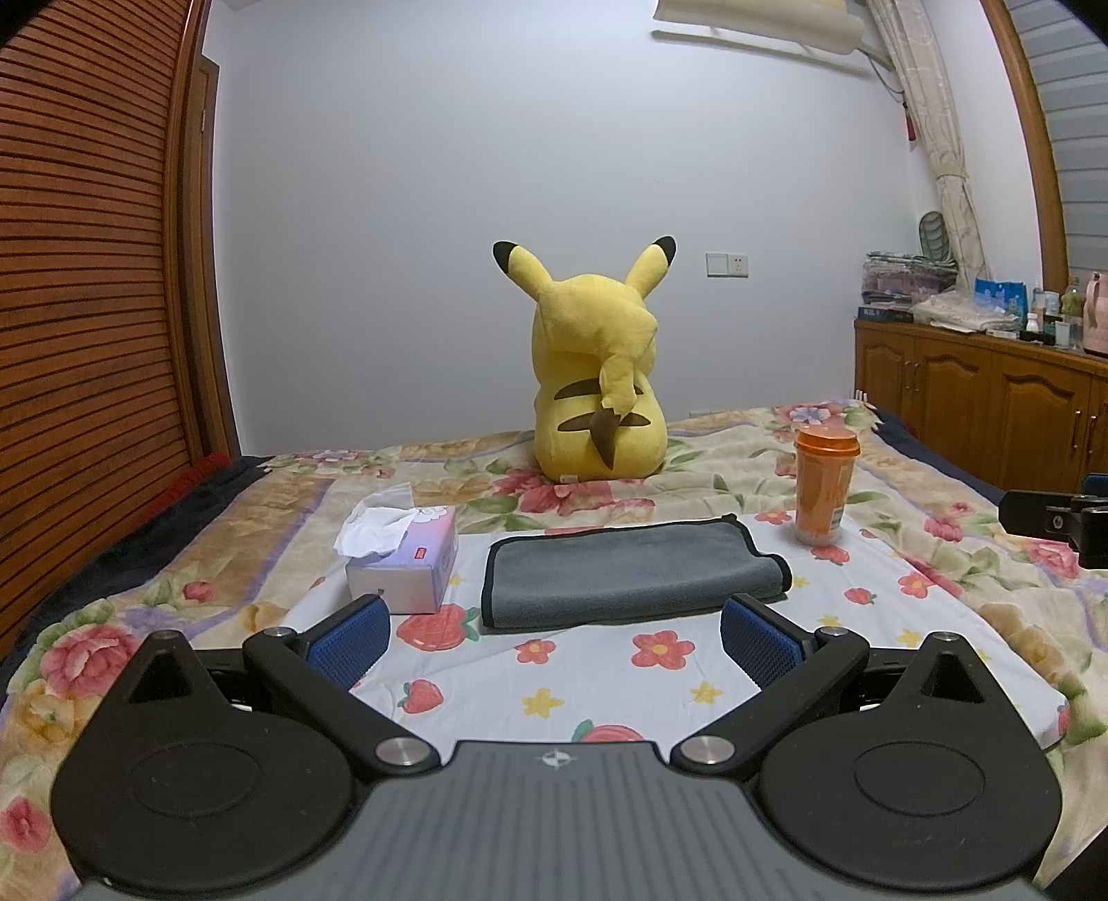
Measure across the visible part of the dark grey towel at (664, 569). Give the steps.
Physical span ≈ 30.3 cm
Opposite edges: (483, 588), (781, 558)
Span in pixels = √((781 - 483)² + (588 - 558)²) = 300 px
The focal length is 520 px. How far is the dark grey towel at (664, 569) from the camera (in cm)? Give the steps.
Distance = focal length · physical span / span in pixels = 520 · 30.3 / 300 = 52.5 cm
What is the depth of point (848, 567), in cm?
51.5
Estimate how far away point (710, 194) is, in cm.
167.4
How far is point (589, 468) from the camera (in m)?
0.861
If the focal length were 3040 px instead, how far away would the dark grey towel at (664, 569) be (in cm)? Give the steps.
Distance = focal length · physical span / span in pixels = 3040 · 30.3 / 300 = 307.0 cm
